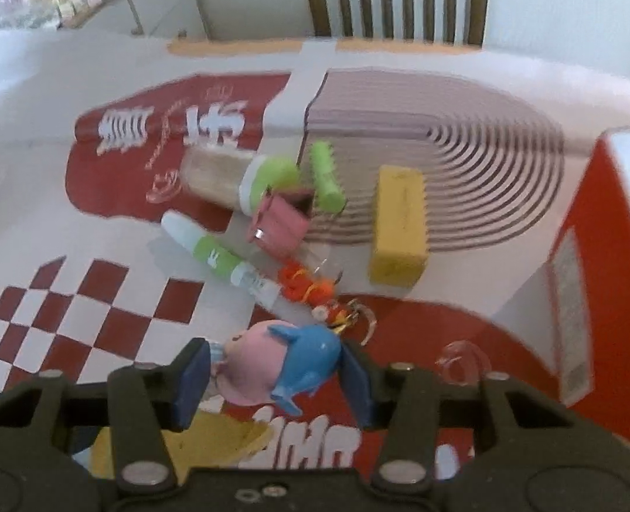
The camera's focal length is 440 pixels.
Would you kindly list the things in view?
There is a black gripper, a pink and blue toy with a key ring, a white and green tube, a clear jar, a pink clip-like item, a green piece, a yellow block, a red box, a patterned tablecloth and part of a chair.
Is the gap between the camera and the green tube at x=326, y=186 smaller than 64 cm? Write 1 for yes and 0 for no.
1
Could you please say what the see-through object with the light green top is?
A clear jar with a lid
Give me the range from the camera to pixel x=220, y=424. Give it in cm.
22.0 cm.
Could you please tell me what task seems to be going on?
The gripper seems to be picking up or moving a small item from a cluttered table.
